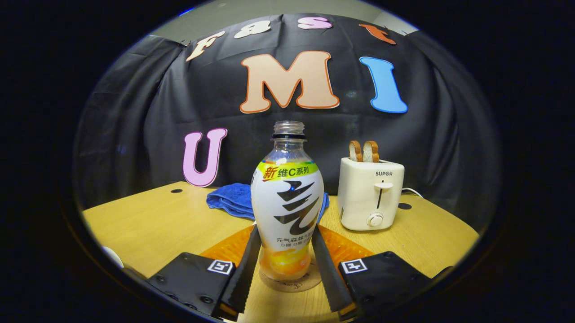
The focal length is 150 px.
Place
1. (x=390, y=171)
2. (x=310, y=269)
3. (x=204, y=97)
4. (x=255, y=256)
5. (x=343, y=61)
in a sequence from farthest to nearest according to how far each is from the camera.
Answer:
(x=204, y=97), (x=343, y=61), (x=390, y=171), (x=310, y=269), (x=255, y=256)

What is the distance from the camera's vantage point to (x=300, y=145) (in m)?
0.105

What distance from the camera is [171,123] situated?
0.559 metres

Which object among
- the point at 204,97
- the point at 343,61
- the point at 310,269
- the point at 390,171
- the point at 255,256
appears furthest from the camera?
the point at 204,97

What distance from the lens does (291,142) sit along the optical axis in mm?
101

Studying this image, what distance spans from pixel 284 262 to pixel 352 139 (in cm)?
42.1

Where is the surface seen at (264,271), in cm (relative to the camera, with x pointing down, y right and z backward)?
(13.9, -2.7, -12.1)

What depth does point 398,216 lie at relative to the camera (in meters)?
0.253

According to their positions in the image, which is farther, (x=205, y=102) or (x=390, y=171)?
(x=205, y=102)

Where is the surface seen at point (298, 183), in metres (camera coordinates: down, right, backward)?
(0.013, 0.006, -0.087)

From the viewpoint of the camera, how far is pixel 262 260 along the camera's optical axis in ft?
0.387

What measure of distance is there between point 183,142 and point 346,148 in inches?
28.62

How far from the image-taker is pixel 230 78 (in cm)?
48.1

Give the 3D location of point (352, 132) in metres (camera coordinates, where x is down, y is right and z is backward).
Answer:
(-0.118, 0.203, -0.411)

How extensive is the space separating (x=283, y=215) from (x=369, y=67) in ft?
1.936

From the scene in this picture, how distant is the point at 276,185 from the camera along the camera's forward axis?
3.39 inches

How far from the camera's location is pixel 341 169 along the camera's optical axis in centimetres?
34.0

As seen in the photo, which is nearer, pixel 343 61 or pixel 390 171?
pixel 390 171

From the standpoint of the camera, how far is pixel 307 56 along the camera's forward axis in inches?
15.52

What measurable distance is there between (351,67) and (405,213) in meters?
0.556

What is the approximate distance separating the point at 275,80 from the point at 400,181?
518mm

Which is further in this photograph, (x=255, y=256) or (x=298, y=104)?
(x=298, y=104)

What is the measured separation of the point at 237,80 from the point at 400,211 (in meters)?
0.765
